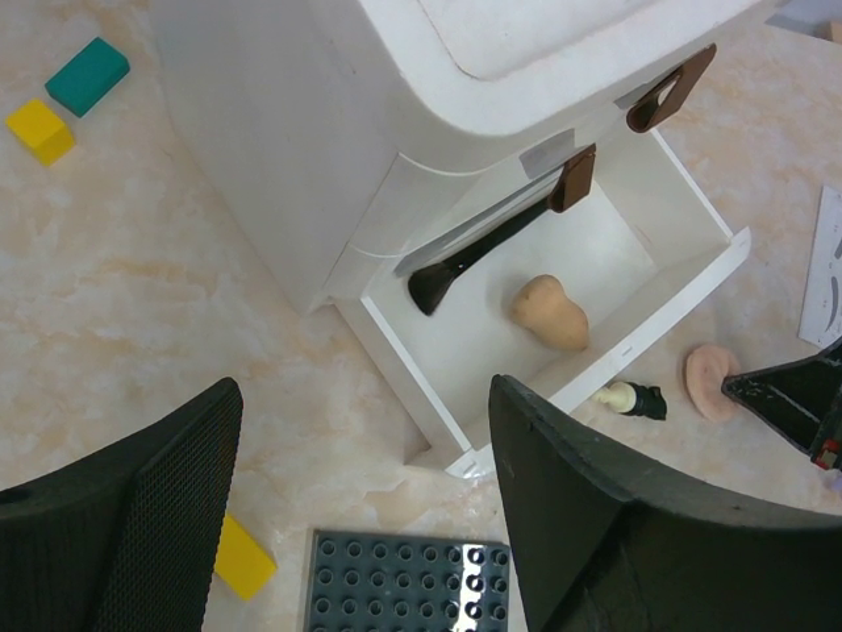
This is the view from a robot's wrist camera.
1. Longest side of the green brick — how long?
(1) 3cm (2) 5cm (3) 1cm (4) 2cm
(2)
2. Which of the drawer and the green brick is at the front, depth-wise?
(1) the green brick (2) the drawer
(1)
3. Report the point-to-point distance between the drawer at (640,250) and the green brick at (94,71).
(1) 86cm (2) 19cm (3) 9cm (4) 41cm
(4)
